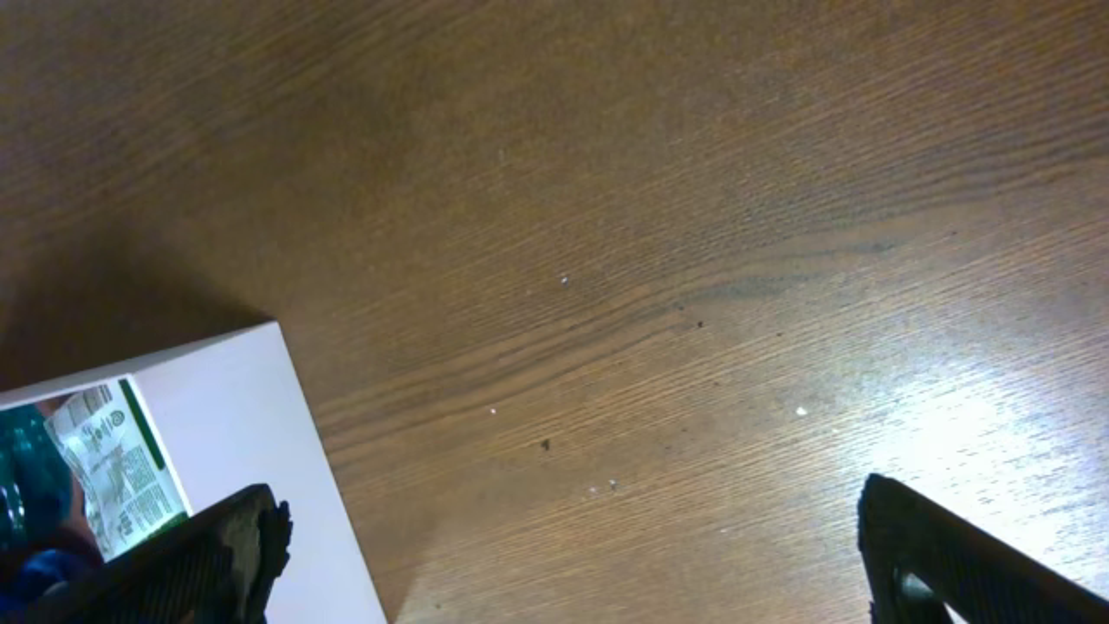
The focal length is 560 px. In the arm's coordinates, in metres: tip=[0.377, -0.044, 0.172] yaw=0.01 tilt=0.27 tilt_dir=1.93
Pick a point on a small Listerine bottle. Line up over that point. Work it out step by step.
Small Listerine bottle: pixel (37, 479)
Spot straight below the gripper: (587, 317)
Offset right in the image: about -0.289 m
Offset up in the image: about -0.090 m
Image right, in the arm's axes = (cos(yaw), sin(yaw)) = (cos(0.01), sin(0.01)) = (1.000, 0.010)
Image up, in the arm's axes = (-sin(yaw), cos(yaw)) = (-0.010, 1.000)
Move = offset right * image right + offset up * image up = -0.289 * (1.000, 0.010) + (-0.090) * (-0.010, 1.000) = (-0.288, -0.093) m
Target = tip + move = (0.377, -0.044) + (-0.288, -0.093) = (0.089, -0.137) m
Distance to move = sqrt((-0.288)^2 + (-0.093)^2) = 0.303 m
Lined up to begin with (within 0.02 m)? 0.303 >= 0.02, so no
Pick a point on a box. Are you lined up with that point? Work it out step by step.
Box: pixel (217, 387)
Spot straight below the gripper: (587, 317)
Offset right in the image: about -0.153 m
Offset up in the image: about -0.022 m
Image right, in the arm's axes = (cos(yaw), sin(yaw)) = (cos(0.01), sin(0.01)) = (1.000, 0.010)
Image up, in the arm's axes = (-sin(yaw), cos(yaw)) = (-0.010, 1.000)
Move = offset right * image right + offset up * image up = -0.153 * (1.000, 0.010) + (-0.022) * (-0.010, 1.000) = (-0.153, -0.024) m
Target = tip + move = (0.377, -0.044) + (-0.153, -0.024) = (0.224, -0.068) m
Distance to move = sqrt((-0.153)^2 + (-0.024)^2) = 0.155 m
Lined up (within 0.02 m)? 0.155 >= 0.02, so no
